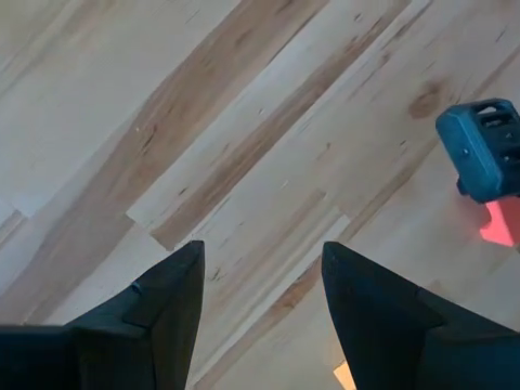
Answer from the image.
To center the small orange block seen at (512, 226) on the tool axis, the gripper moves 20.0 centimeters right and 5.6 centimeters down.
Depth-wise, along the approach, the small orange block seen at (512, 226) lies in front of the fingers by 14.6 centimeters.
